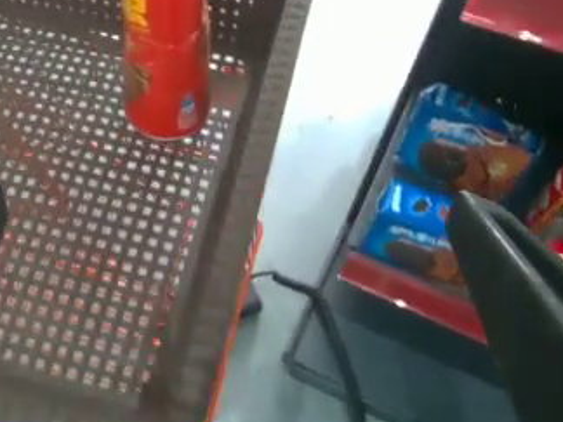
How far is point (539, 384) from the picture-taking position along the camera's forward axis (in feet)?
0.341

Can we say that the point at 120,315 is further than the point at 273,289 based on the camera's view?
No

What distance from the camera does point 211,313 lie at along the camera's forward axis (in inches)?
11.26

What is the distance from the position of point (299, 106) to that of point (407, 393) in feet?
2.465

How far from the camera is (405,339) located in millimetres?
1109

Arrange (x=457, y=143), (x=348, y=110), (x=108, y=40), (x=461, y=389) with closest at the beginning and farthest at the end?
(x=108, y=40) → (x=457, y=143) → (x=461, y=389) → (x=348, y=110)

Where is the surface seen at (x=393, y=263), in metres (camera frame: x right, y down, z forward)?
(0.128, 0.062, 0.701)

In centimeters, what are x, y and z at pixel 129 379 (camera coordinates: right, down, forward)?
(-8.9, 9.9, 32.0)

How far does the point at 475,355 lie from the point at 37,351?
3.112 ft

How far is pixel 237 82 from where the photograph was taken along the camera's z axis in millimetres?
449

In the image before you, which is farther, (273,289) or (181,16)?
(273,289)

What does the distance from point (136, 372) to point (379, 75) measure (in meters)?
1.360

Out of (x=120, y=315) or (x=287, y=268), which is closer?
(x=120, y=315)

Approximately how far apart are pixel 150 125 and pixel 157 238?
8.1 cm

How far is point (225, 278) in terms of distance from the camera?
0.973 feet

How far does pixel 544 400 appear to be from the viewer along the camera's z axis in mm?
103

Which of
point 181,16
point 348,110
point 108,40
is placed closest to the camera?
point 181,16

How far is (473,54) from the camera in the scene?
72.7 cm

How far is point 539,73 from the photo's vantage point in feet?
2.310

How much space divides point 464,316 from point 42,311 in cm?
52.1

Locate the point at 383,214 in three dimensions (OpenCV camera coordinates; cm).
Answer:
(10.6, 0.5, 64.3)

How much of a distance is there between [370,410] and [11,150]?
33.51 inches

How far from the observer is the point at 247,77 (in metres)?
0.452
